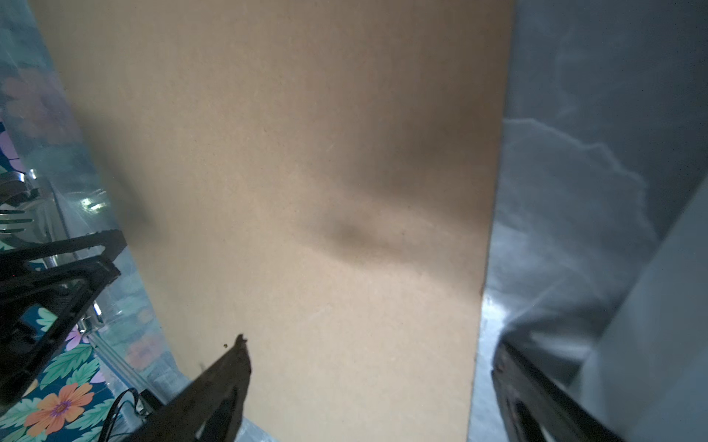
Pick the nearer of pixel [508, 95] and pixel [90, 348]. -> The nearer one is pixel [508, 95].
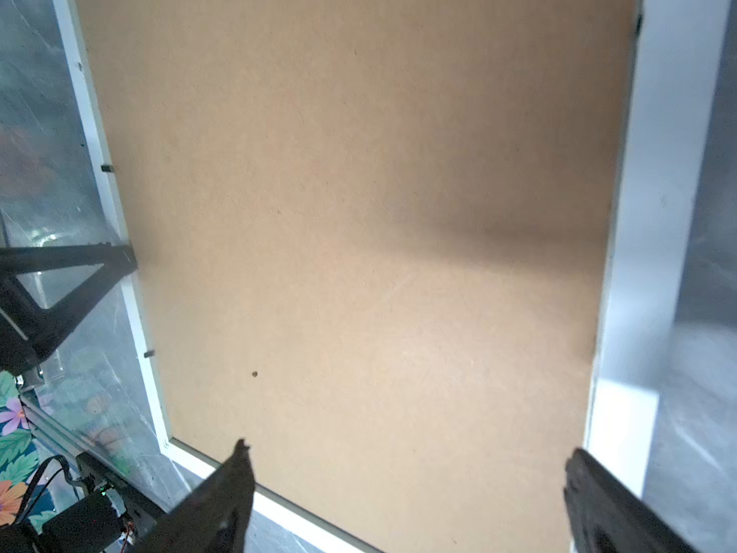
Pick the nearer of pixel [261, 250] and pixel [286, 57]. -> The nearer one is pixel [286, 57].
